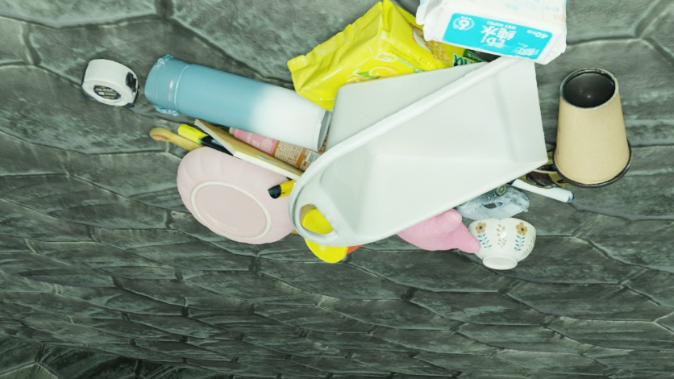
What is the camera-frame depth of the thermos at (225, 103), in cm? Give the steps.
Opposite edges: (146, 78), (326, 129)
True size across the view: about 22.3 cm
Apparent size = sqrt((326 - 146)^2 + (129 - 78)^2) = 187 px
Focal length: about 740 px
Distance from the camera = focal length * true size / apparent size = 740 * 22.3 / 187 = 88.2 cm
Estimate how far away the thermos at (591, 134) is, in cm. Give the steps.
Opposite edges: (592, 68), (591, 187)
True size across the view: about 13.6 cm
Apparent size = sqrt((592 - 591)^2 + (187 - 68)^2) = 119 px
Distance from the camera = focal length * true size / apparent size = 740 * 13.6 / 119 = 84.6 cm
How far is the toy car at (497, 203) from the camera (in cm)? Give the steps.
Opposite edges: (462, 217), (526, 195)
True size across the view: about 10.2 cm
Apparent size = sqrt((526 - 462)^2 + (217 - 195)^2) = 68 px
Distance from the camera = focal length * true size / apparent size = 740 * 10.2 / 68 = 111.0 cm
